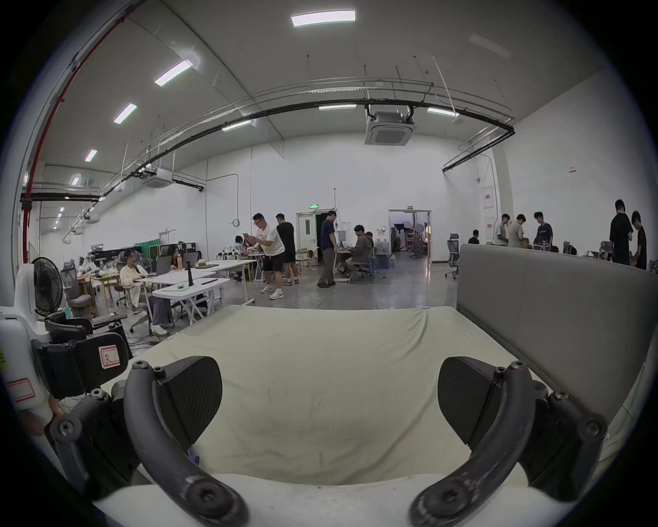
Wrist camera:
**Depth of the surface at (365, 251) from the viewer? Reply in plain English.**
Looks like 14.4 ft.

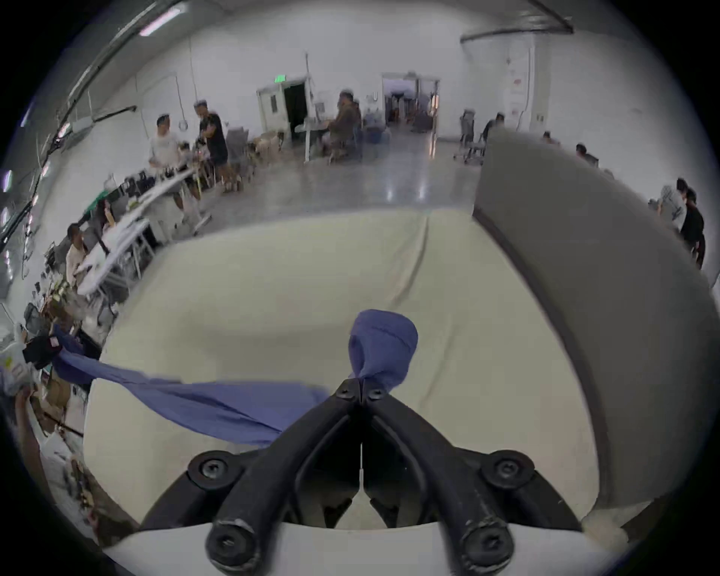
**Depth of the surface at (401, 255) from the viewer? Reply in plain English.**
Looks like 2.5 ft.

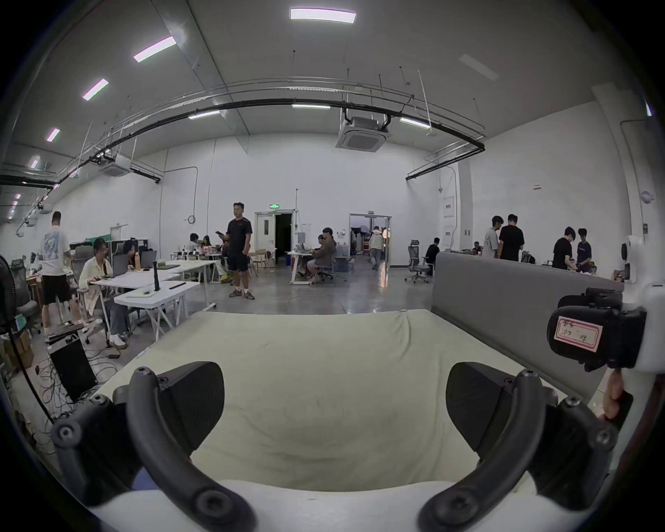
**Depth of the surface at (292, 166) from the viewer? Reply in plain English.**
Looks like 21.9 ft.

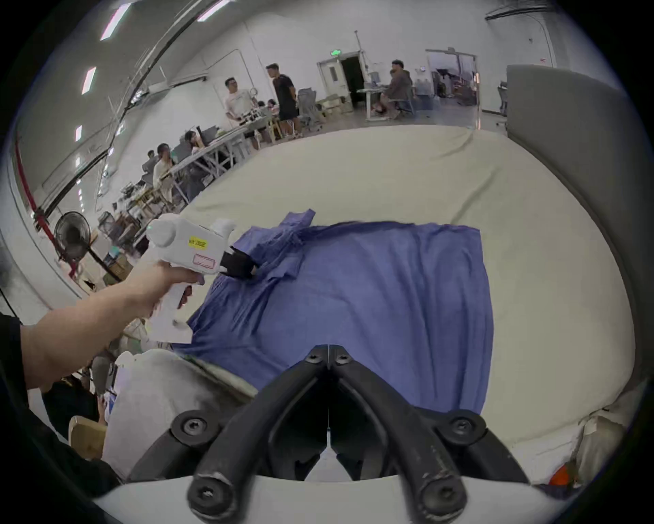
**Depth of the surface at (349, 174) from the viewer? Reply in plain English.**
Looks like 2.0 ft.

